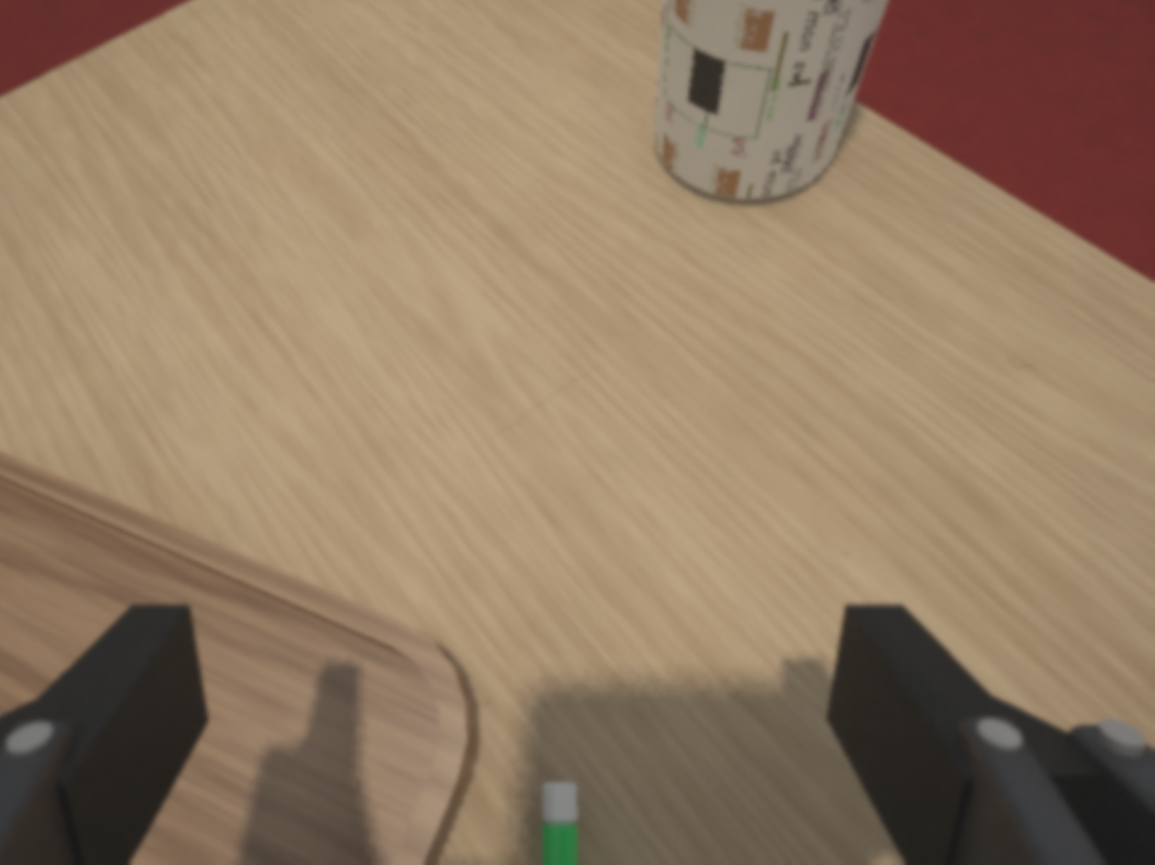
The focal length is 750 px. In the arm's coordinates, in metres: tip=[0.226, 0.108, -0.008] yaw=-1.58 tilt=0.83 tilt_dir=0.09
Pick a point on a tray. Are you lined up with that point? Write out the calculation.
Tray: pixel (273, 671)
Spot straight below the gripper: (550, 713)
Offset right in the picture ~ -0.074 m
Offset up in the picture ~ 0.010 m
Picture right, in the arm's axes = (cos(yaw), sin(yaw)) = (cos(-1.58), sin(-1.58)) = (-0.009, -1.000)
Picture up, in the arm's axes = (-sin(yaw), cos(yaw)) = (1.000, -0.009)
Move = offset right * picture right + offset up * picture up = -0.074 * (-0.009, -1.000) + 0.010 * (1.000, -0.009) = (0.011, 0.074) m
Goal = tip + move = (0.226, 0.108) + (0.011, 0.074) = (0.237, 0.182) m
Distance to move = sqrt(0.011**2 + 0.074**2) = 0.075 m
Lined up (within 0.02 m)? 0.075 >= 0.02, so no
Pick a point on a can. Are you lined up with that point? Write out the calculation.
Can: pixel (764, 52)
Spot straight below the gripper: (550, 713)
Offset right in the picture ~ 0.067 m
Offset up in the picture ~ 0.166 m
Picture right, in the arm's axes = (cos(yaw), sin(yaw)) = (cos(-1.58), sin(-1.58)) = (-0.009, -1.000)
Picture up, in the arm's axes = (-sin(yaw), cos(yaw)) = (1.000, -0.009)
Move = offset right * picture right + offset up * picture up = 0.067 * (-0.009, -1.000) + 0.166 * (1.000, -0.009) = (0.165, -0.068) m
Goal = tip + move = (0.226, 0.108) + (0.165, -0.068) = (0.391, 0.040) m
Distance to move = sqrt(0.165**2 + (-0.068)**2) = 0.178 m
Lined up (within 0.02 m)? 0.178 >= 0.02, so no
